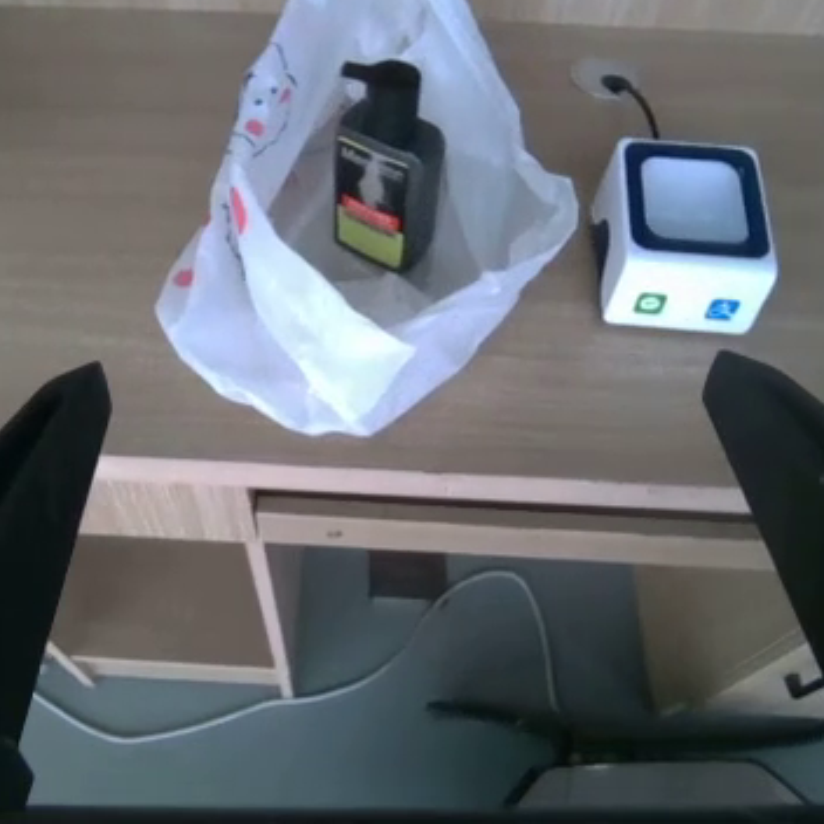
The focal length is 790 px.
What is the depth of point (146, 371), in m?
0.472
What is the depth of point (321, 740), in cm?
100.5
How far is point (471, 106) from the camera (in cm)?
54.1
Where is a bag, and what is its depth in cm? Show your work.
Position in the image: (324, 340)
Opposite edges: (231, 135), (527, 282)
Span in pixels = √((527 − 231)² + (282 − 135)²) = 330 px
True span ≈ 17.5 cm
Depth = focal length × true span / span in pixels = 790 × 17.5 / 330 = 41.9 cm
